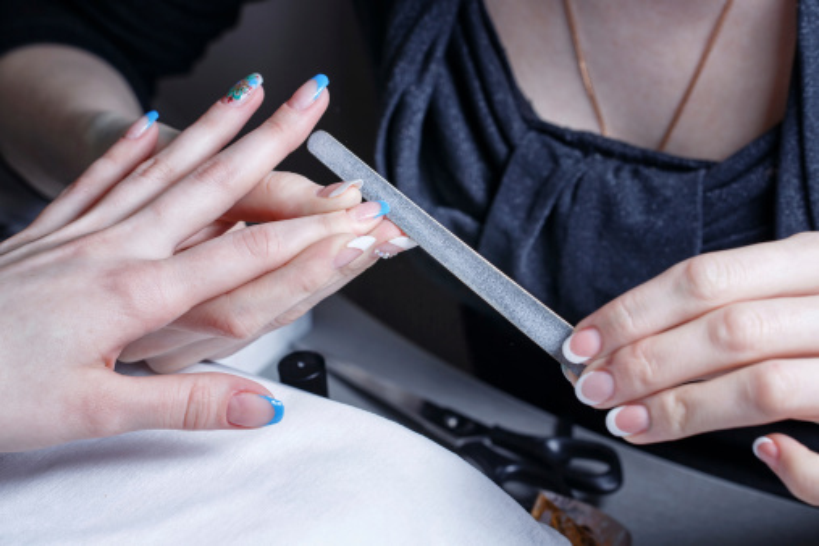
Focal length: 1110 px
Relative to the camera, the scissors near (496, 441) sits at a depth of 51 centimetres.
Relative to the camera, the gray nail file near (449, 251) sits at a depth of 43 centimetres.
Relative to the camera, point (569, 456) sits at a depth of 52 centimetres.
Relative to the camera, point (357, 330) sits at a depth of 55 centimetres.
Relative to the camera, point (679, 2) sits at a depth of 56 centimetres.
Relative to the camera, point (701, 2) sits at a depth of 56 centimetres.
